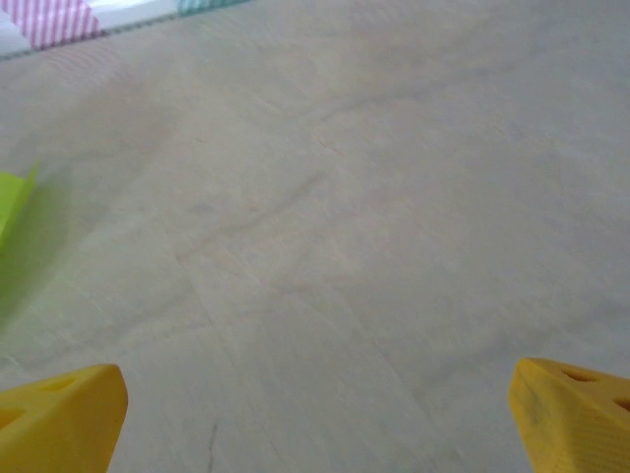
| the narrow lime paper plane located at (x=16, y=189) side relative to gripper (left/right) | Left. |
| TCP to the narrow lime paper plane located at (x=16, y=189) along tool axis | 0.183 m. |
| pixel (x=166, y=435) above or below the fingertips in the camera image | Below. |
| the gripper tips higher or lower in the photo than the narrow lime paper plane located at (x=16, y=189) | Lower. |
